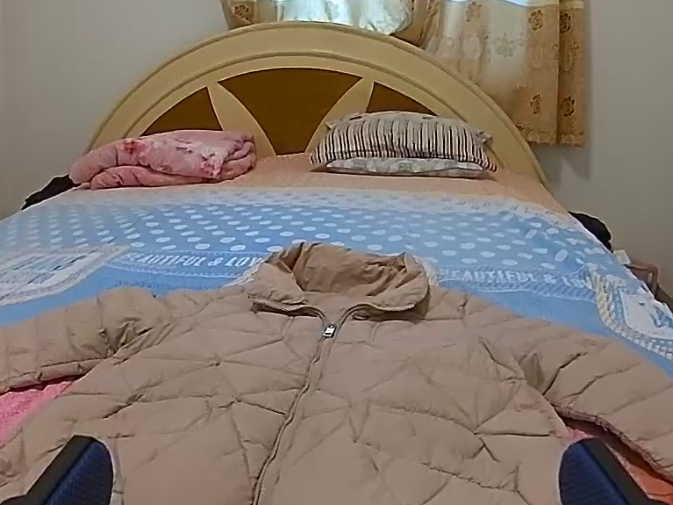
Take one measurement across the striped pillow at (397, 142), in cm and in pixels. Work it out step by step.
Real size ≈ 57.3 cm
Edges: (318, 141), (487, 145)
Size in pixels = √((487 − 318)² + (145 − 141)²) = 169 px
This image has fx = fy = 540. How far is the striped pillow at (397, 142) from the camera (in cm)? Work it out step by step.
Distance from the camera = focal length × real size ÷ size in pixels = 540 × 57.3 ÷ 169 = 183.1 cm
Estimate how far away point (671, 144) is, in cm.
187.9
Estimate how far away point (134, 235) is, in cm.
112.4
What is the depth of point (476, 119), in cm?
192.6
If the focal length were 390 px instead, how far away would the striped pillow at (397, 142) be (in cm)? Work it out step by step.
Distance from the camera = focal length × real size ÷ size in pixels = 390 × 57.3 ÷ 169 = 132.2 cm
